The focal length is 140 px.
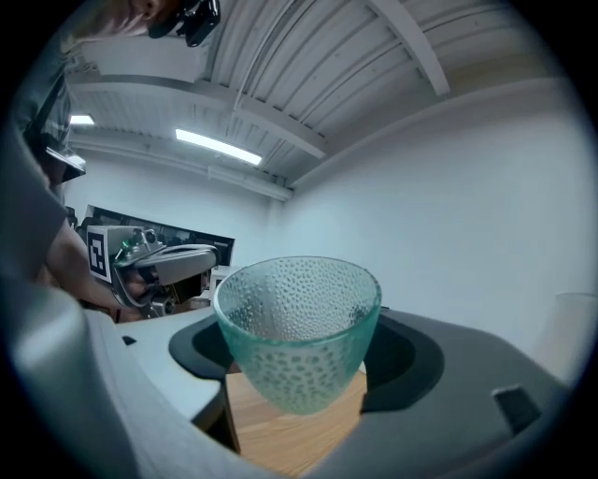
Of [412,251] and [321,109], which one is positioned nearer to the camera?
[412,251]

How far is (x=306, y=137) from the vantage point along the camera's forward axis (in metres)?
1.67

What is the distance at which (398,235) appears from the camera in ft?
3.32

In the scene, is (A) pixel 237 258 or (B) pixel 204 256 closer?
(B) pixel 204 256

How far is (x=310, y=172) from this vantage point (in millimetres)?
2156

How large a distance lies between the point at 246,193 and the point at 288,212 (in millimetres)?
1165

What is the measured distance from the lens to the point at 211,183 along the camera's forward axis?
2.70 meters

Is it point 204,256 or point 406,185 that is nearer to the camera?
point 204,256

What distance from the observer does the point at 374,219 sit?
1232 mm

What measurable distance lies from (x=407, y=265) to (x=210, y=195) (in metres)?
3.42

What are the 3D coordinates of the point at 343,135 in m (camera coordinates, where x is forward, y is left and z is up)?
(1.588, -0.605, 1.331)

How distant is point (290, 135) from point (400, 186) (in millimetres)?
1409

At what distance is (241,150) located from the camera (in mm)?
1576

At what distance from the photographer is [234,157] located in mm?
2495

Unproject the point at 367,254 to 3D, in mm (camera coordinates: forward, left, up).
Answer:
(1232, -653, -173)

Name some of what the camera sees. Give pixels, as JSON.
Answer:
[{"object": "dimpled green glass cup", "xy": [297, 332]}]

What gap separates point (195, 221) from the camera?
2.56 m

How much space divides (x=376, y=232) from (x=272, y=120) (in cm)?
172.0
